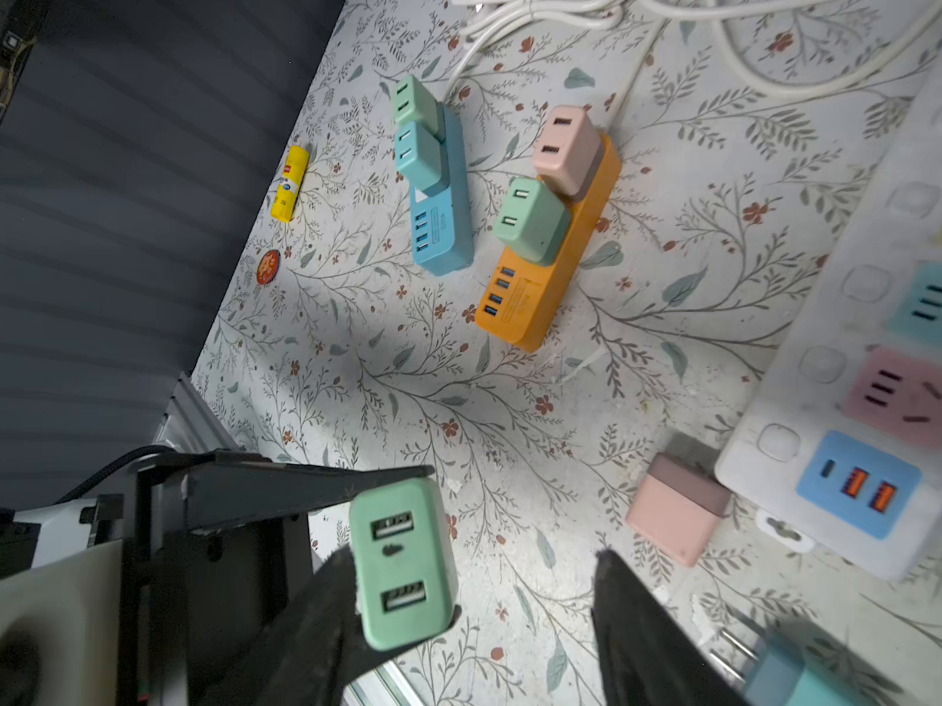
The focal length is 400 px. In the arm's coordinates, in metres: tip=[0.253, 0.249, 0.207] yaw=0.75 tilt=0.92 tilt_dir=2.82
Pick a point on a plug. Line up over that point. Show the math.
Plug: at (404, 563)
Going straight down, the gripper lands at: (627, 515)
Error right in the picture ≈ -0.028 m
Error up in the picture ≈ -0.002 m
Picture right, in the arm's axes = (cos(yaw), sin(yaw)) = (cos(0.75), sin(0.75)) = (0.732, 0.682)
Picture up, in the arm's axes = (-sin(yaw), cos(yaw)) = (-0.682, 0.732)
Move = error right × picture right + error up × picture up = -0.028 × (0.732, 0.682) + (-0.002) × (-0.682, 0.732) = (-0.019, -0.021) m
Target = tip + move = (0.253, 0.249) + (-0.019, -0.021) = (0.234, 0.228) m
Length of the move = √((-0.019)² + (-0.021)²) = 0.028 m
Lined up before the move (within 0.02 m)? 0.028 ≥ 0.02, so no
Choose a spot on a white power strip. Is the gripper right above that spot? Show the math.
White power strip: at (909, 307)
Going straight down, the gripper lands at: (627, 515)
Error right in the picture ≈ 0.138 m
Error up in the picture ≈ 0.088 m
Picture right, in the arm's axes = (cos(yaw), sin(yaw)) = (cos(0.75), sin(0.75)) = (0.732, 0.682)
Picture up, in the arm's axes = (-sin(yaw), cos(yaw)) = (-0.682, 0.732)
Move = error right × picture right + error up × picture up = 0.138 × (0.732, 0.682) + 0.088 × (-0.682, 0.732) = (0.041, 0.159) m
Target = tip + move = (0.253, 0.249) + (0.041, 0.159) = (0.294, 0.408) m
Length of the move = √(0.041² + 0.159²) = 0.164 m
Lined up (within 0.02 m)? 0.164 ≥ 0.02, so no
